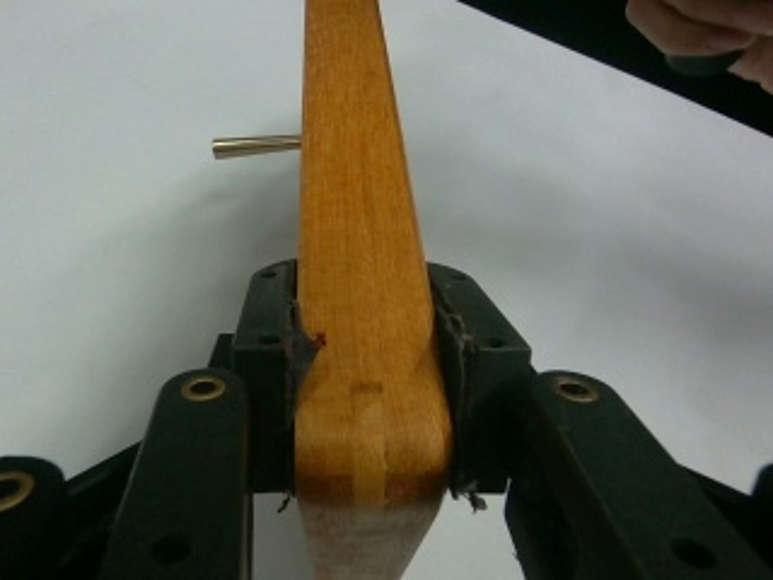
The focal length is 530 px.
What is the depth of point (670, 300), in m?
0.267
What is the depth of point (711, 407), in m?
0.229
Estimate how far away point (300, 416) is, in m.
0.073
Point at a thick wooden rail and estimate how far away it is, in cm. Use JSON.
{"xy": [370, 416], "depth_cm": 7.2}
